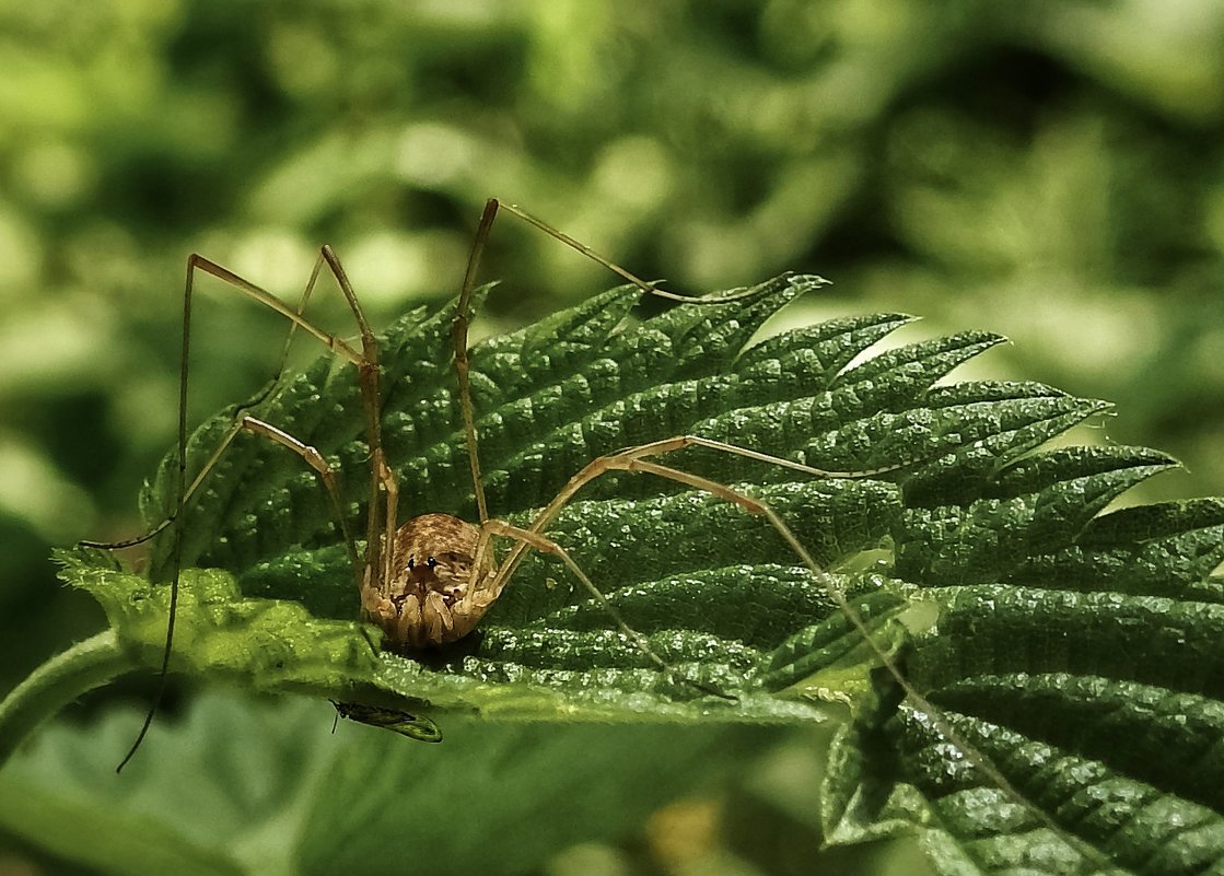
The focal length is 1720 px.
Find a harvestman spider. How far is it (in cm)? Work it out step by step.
Location: (450, 548)
Endpoints: (181, 451), (890, 469)
Apparent span = sqrt((890 - 181)**2 + (469 - 451)**2) = 709 px
Real span ~ 3.5 cm
Distance = focal length * real span / apparent span = 1720 * 3.5 / 709 = 8.5 cm
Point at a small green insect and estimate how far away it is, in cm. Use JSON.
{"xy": [389, 721], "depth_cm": 7.5}
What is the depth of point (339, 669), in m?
0.072
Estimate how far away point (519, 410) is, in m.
0.082
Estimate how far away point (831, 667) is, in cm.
7.1
